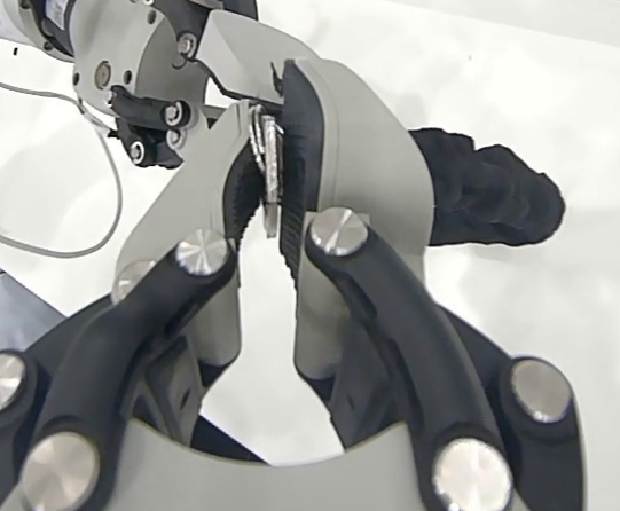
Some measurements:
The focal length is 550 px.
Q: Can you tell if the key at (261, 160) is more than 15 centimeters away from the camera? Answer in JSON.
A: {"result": false}
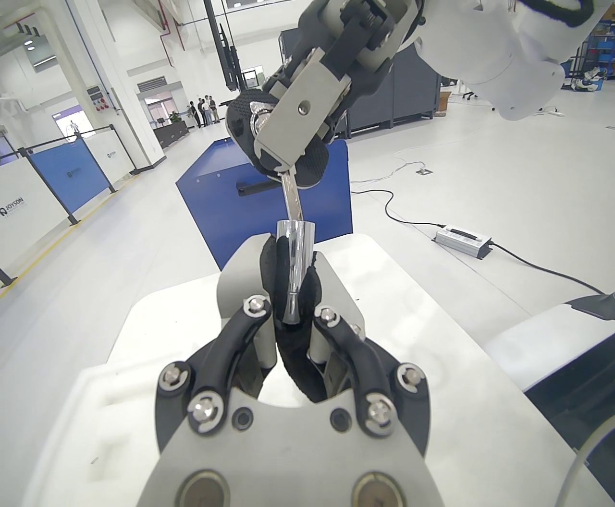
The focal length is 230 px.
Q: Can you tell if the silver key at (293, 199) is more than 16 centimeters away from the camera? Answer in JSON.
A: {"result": false}
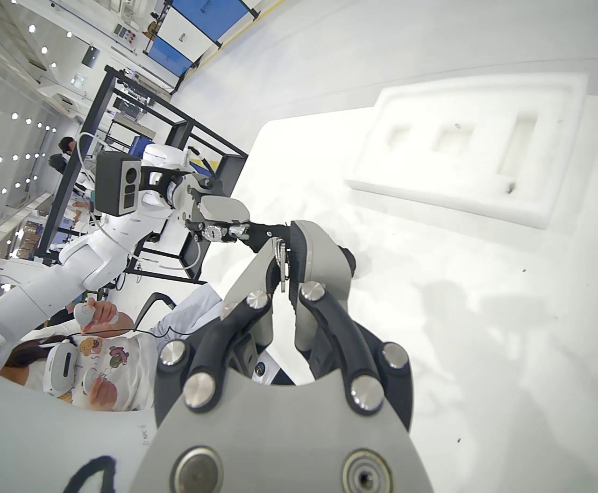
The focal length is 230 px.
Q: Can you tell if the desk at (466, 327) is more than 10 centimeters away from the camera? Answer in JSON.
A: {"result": true}
